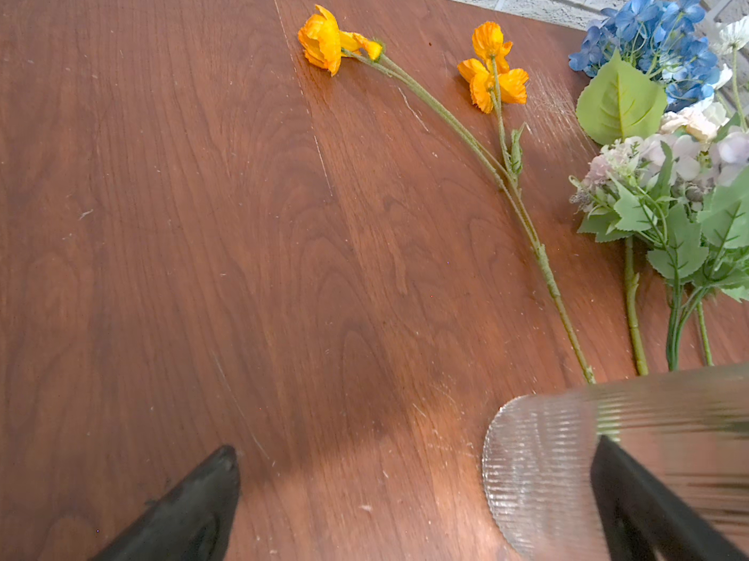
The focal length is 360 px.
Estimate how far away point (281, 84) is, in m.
0.29
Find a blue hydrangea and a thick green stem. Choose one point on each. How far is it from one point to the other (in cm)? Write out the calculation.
Blue hydrangea: at (645, 30), depth ≈ 44.8 cm
Thick green stem: at (705, 342), depth ≈ 34.8 cm
Offset in the image plane ≈ 34.3 cm
Depth offset = 44.8 - 34.8 = 10.0 cm
Total distance = √(offset in the image plane² + depth offset²) = √(34.3² + 10.0²) = 35.7 cm
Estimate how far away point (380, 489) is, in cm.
19.1
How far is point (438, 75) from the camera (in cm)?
37.8
